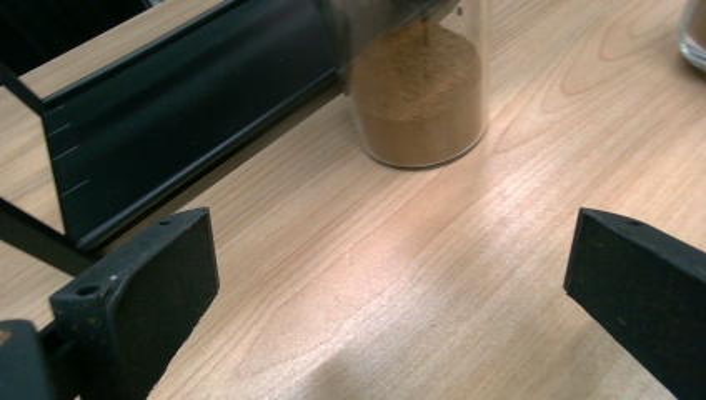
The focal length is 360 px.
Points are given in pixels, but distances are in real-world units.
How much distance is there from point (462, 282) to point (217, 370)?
0.077 m

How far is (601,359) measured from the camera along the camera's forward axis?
85 millimetres

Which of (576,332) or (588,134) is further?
(588,134)

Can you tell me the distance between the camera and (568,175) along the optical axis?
123mm

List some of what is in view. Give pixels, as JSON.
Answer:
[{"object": "brown spice jar", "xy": [420, 92]}]

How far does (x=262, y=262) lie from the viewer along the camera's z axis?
0.130 metres

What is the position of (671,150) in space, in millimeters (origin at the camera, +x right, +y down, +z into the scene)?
(104, -16, 117)

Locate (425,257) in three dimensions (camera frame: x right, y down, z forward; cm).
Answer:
(2.3, 1.8, 11.6)

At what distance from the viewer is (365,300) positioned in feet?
0.363

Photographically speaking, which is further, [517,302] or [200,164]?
[200,164]

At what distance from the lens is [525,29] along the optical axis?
196 millimetres

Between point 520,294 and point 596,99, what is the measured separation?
9.7cm

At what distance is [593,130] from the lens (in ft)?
0.440

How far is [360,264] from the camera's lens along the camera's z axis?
12.0 cm

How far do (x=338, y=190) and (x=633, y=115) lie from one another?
11.4cm

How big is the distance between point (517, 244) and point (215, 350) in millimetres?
99

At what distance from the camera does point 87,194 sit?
0.554ft
